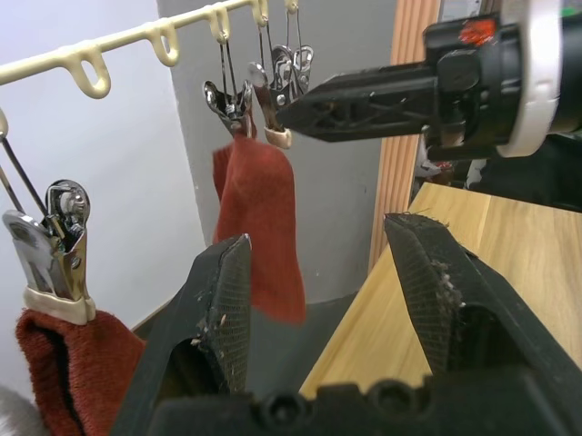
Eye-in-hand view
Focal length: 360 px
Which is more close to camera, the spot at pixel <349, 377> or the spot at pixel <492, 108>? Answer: The spot at pixel <492, 108>
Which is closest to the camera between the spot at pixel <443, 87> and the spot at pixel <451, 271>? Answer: The spot at pixel <451, 271>
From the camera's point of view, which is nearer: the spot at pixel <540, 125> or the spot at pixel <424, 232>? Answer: The spot at pixel <424, 232>
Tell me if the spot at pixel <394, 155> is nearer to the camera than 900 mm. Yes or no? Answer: Yes
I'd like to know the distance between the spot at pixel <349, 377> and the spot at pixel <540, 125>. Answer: About 228 mm
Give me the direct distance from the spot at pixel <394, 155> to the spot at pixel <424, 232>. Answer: About 395 mm
